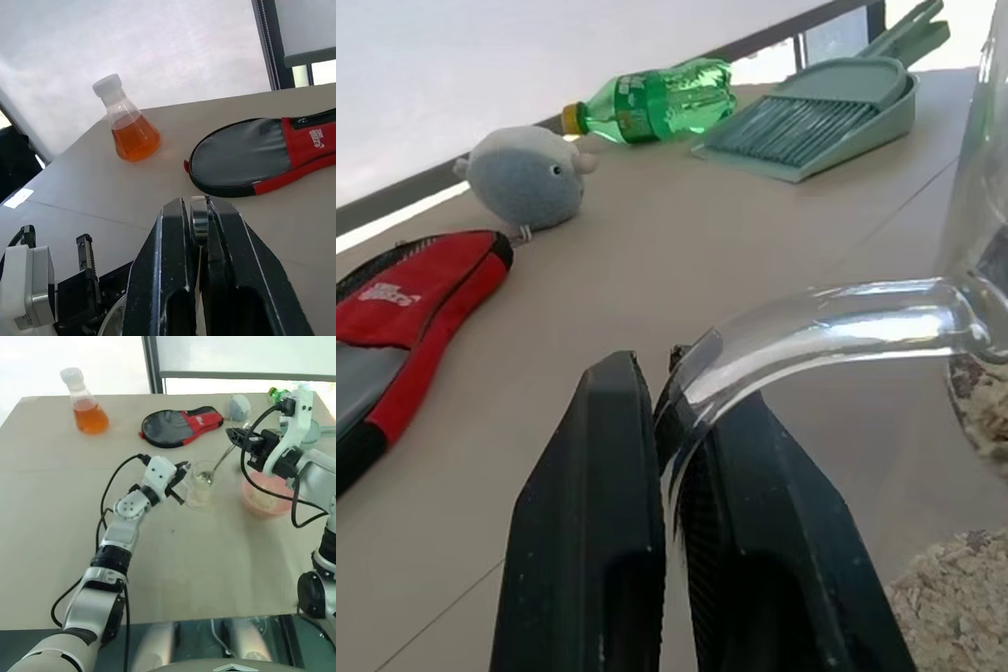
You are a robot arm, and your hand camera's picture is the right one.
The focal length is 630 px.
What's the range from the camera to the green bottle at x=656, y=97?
approx. 54.8 cm
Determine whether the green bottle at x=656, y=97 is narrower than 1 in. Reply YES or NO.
NO
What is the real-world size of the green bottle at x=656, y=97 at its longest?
approx. 14.2 cm
